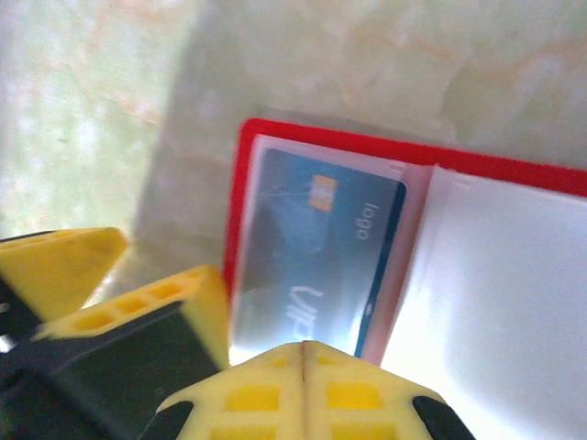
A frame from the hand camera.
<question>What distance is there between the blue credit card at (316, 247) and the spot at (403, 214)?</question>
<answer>Around 3.1 centimetres.</answer>
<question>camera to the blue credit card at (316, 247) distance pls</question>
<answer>The blue credit card at (316, 247) sits about 11.8 centimetres away.</answer>
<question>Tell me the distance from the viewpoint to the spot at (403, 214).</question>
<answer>The camera is 10.3 centimetres from the spot at (403, 214).</answer>
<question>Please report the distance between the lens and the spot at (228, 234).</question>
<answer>Looks like 15.9 centimetres.</answer>
